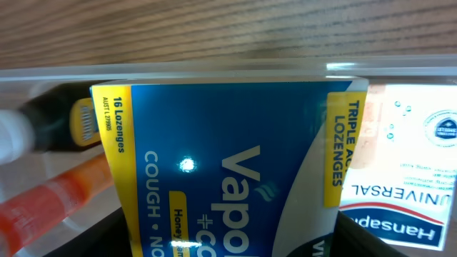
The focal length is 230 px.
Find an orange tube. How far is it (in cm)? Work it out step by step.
Location: (36, 210)
Endpoints: (40, 185), (63, 218)
Size in the image = √((63 - 40)² + (218 - 185)²) = 40 px
Real size ≈ 2.6 cm
Distance = focal length × real size / size in the image = 230 × 2.6 / 40 = 14.9 cm
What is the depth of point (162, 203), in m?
0.069
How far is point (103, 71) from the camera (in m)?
0.221
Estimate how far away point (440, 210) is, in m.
0.142
